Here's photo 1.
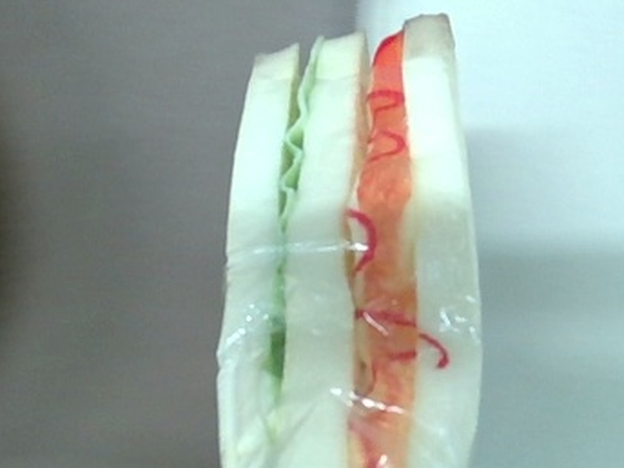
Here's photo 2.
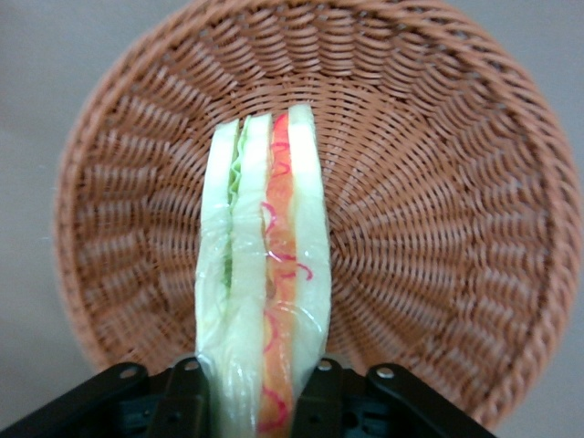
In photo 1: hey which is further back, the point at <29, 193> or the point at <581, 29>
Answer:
point at <29, 193>
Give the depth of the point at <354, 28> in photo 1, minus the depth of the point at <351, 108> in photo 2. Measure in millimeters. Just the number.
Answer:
82
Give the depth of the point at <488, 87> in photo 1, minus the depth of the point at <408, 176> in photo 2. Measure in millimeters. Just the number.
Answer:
71
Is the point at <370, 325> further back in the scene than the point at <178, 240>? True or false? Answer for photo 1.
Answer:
false
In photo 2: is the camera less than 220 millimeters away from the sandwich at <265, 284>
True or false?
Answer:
true
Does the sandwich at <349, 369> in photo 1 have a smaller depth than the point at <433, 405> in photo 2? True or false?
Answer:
false
